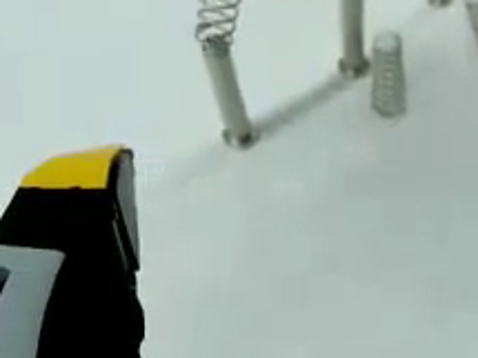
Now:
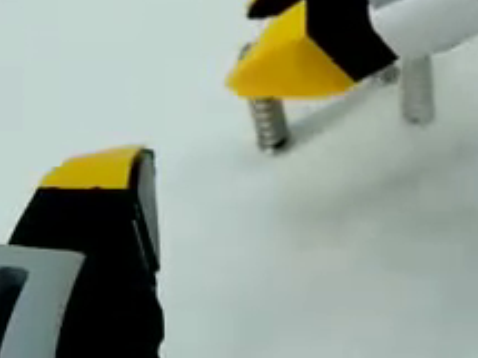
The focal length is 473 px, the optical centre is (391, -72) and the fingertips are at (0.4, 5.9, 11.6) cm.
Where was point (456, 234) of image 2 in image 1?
[435, 227]
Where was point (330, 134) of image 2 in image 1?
[300, 127]
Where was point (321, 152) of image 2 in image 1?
[292, 145]
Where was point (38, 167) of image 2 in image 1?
[18, 169]
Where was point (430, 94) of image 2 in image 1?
[401, 87]
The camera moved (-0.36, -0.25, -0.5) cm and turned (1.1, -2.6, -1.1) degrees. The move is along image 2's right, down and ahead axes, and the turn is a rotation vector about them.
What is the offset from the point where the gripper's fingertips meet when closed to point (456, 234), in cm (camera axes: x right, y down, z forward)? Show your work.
Match in image 1: (435, 227)
Lens distortion: too large to triangulate
Depth: about 16.0 cm
Right of the camera: about 2.6 cm
Down from the camera: about 12.3 cm
Offset = (right, down, depth) - fingertips = (2.6, 12.3, 16.0) - (0.4, 5.9, 11.6) = (2.2, 6.4, 4.4) cm
If I closed now, would that point be between the fingertips? no
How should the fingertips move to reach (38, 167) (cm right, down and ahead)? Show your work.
Match in image 1: (18, 169)
Lens distortion: too large to triangulate
Depth: about 16.2 cm
Right of the camera: about -17.4 cm
Down from the camera: about 11.8 cm
Offset = (right, down, depth) - fingertips = (-17.4, 11.8, 16.2) - (0.4, 5.9, 11.6) = (-17.8, 5.9, 4.6) cm
If I closed now, would that point be between the fingertips? no
